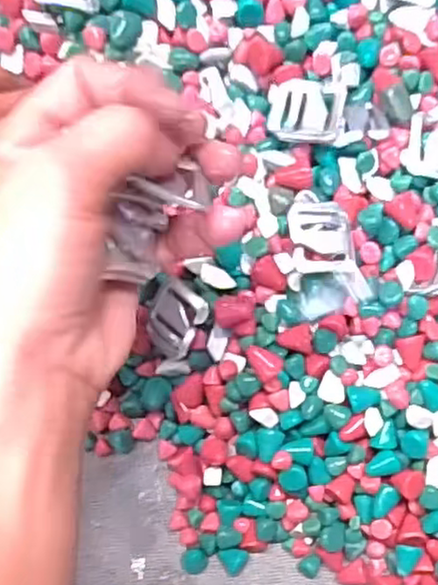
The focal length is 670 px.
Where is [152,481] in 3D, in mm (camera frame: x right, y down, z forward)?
(-35, 100, 351)

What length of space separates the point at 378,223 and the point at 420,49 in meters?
0.094

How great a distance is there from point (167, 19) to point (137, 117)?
0.167 metres

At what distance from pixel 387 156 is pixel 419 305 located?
74mm

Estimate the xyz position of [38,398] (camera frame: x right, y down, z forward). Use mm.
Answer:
(-53, 33, 208)

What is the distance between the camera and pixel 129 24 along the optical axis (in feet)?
1.193

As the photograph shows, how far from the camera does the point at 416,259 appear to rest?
12.47 inches

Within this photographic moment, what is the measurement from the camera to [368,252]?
12.71 inches

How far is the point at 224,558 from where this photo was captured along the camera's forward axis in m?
0.334

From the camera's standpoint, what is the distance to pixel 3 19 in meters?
0.376

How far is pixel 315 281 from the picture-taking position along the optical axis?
32.8cm

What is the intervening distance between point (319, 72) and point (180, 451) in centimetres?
20.3

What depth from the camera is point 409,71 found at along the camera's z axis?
34.7cm

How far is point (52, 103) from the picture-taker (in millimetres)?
243

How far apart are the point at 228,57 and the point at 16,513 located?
0.251 metres

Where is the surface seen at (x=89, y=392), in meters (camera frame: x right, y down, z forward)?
(-0.041, 0.034, 0.226)

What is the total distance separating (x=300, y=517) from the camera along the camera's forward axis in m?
0.324

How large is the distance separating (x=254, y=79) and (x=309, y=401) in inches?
6.40
